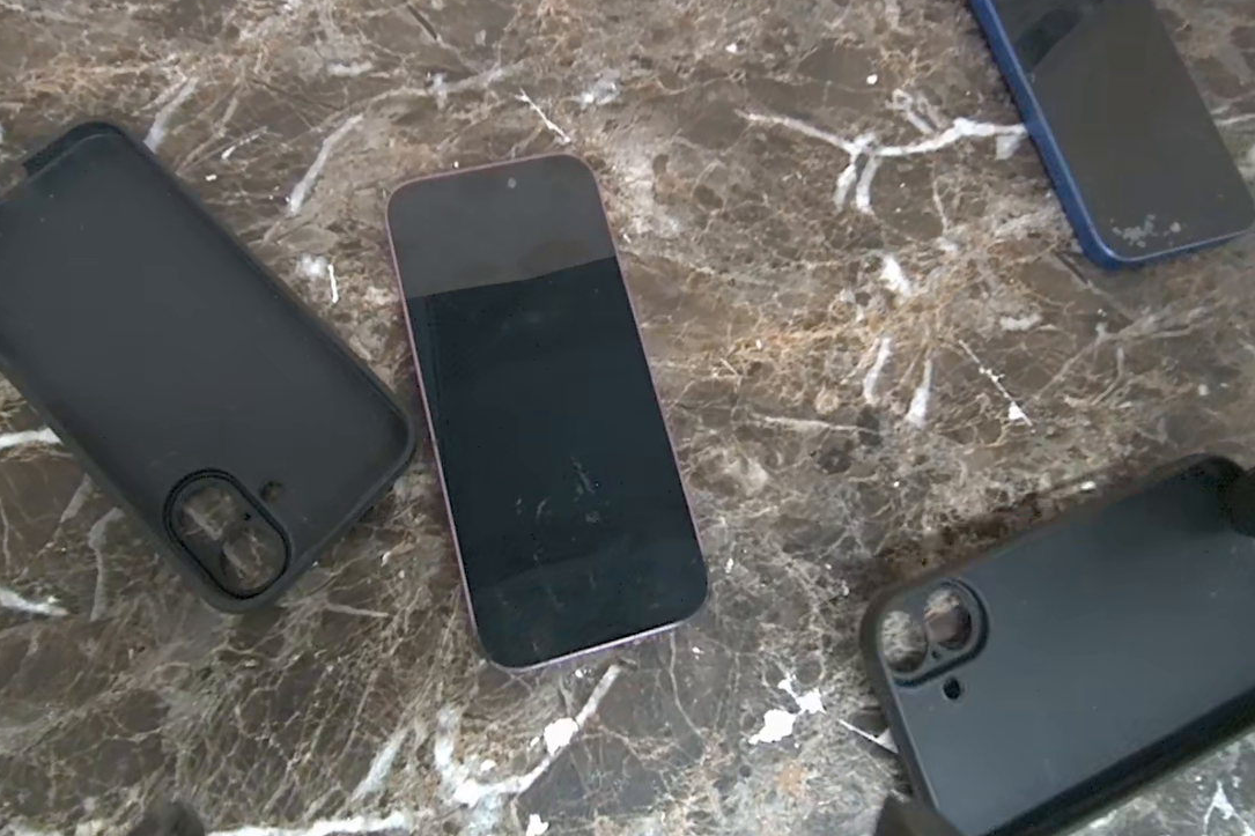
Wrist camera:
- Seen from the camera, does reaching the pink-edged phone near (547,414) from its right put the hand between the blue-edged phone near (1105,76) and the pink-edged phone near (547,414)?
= yes
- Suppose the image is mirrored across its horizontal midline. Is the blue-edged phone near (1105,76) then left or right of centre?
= right
